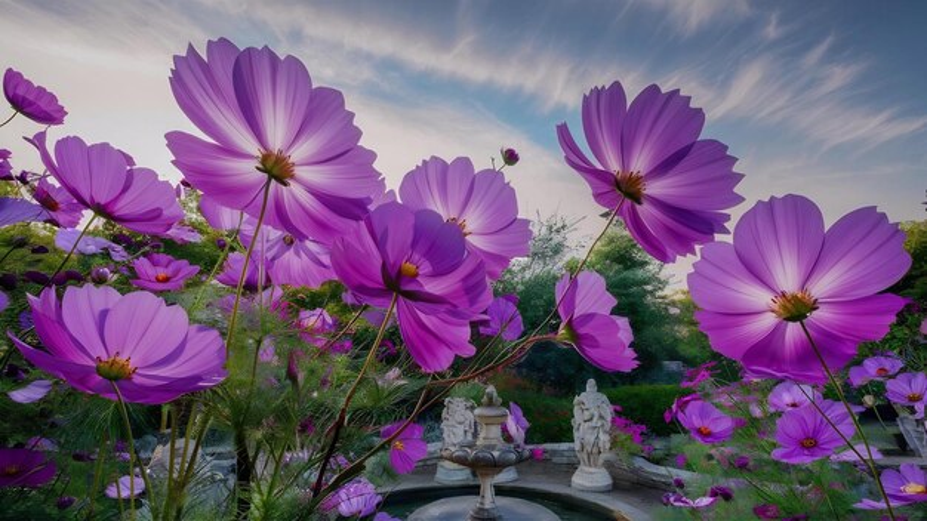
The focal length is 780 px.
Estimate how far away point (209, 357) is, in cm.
24.4
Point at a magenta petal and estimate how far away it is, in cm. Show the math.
Location: (859, 256)
Edge pixels: (812, 293), (898, 228)
Apparent size = √((898 − 812)² + (293 − 228)²) = 108 px
Real size ≈ 4.1 cm
Depth = focal length × real size / apparent size = 780 × 4.1 / 108 = 29.6 cm
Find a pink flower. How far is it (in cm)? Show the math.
Location: (798, 287)
Edge pixels: (698, 317), (908, 255)
Apparent size = √((908 − 698)² + (317 − 255)²) = 219 px
Real size ≈ 8.6 cm
Depth = focal length × real size / apparent size = 780 × 8.6 / 219 = 30.6 cm
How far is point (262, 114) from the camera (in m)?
0.269
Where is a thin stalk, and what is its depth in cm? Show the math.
Location: (351, 395)
Edge pixels: (313, 493), (396, 293)
Apparent size = √((396 − 313)² + (493 − 293)²) = 217 px
Real size ≈ 7.7 cm
Depth = focal length × real size / apparent size = 780 × 7.7 / 217 = 27.7 cm
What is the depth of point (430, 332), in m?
0.279
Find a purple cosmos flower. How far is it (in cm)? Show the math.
Location: (123, 345)
Edge pixels: (8, 333), (224, 369)
Apparent size = √((224 − 8)² + (369 − 333)²) = 219 px
Real size ≈ 7.0 cm
Depth = focal length × real size / apparent size = 780 × 7.0 / 219 = 24.9 cm
